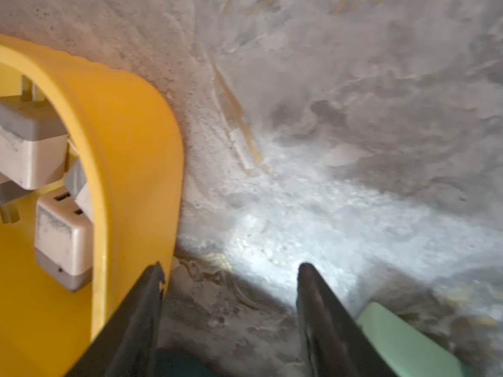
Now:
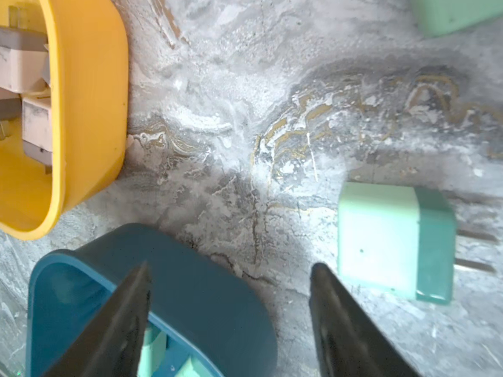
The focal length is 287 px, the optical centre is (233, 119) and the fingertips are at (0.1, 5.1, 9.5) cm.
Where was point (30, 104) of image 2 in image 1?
[47, 211]
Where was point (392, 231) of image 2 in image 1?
out of view
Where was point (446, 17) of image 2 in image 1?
out of view
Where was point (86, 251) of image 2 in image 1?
out of view
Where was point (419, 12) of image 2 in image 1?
out of view
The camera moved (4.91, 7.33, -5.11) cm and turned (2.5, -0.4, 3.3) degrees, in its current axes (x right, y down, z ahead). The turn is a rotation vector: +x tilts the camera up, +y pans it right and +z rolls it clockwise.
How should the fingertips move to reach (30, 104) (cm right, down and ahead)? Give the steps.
Same point in image 1: (47, 211)
Lens distortion: small
Without the rotation = (47, 211) rotated by (-2.5, 0.4, -3.3) degrees = (53, 235)
Parallax in y = 235 - 104 = 131 px
Pixels from centre = 235 - 119 = 116 px
Depth = (focal length · move down - pixels from centre · move ahead) / parallax = (287 · 7.33 - 116 · (-5.11)) / 131 = (2103.71 - (-592.76)) / 131 = 2696.47 / 131 = 20.6 cm
Right of the camera = (x - centre x) · depth / focal length = (30 - 233) · 20.6 / 287 = -14.6 cm
Down from the camera = (y - centre y) · depth / focal length = (104 - 119) · 20.6 / 287 = -1.1 cm
From the fingertips = (right, down, depth) - fingertips = (-14.6, -1.1, 20.6) - (0.1, 5.1, 9.5) = (-14.7, -6.2, 11.1) cm
Between the fingers? no
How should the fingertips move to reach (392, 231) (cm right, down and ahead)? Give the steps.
Same point in image 1: out of view, so can't triangulate
Depth by eye ≈ 12.1 cm
Right of the camera ≈ 6.8 cm
Down from the camera ≈ 4.4 cm
From the fingertips = (right, down, depth) - fingertips = (6.8, 4.4, 12.1) - (0.1, 5.1, 9.5) = (6.7, -0.7, 2.6) cm
Between the fingers? no
